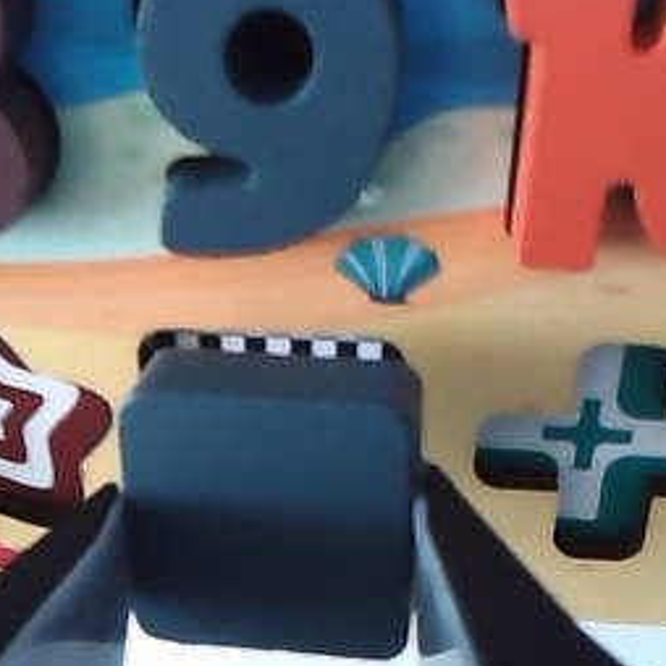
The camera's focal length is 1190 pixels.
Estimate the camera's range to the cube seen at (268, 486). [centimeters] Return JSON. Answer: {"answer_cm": 11.7}
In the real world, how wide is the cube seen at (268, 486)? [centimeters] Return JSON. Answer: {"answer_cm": 2.9}
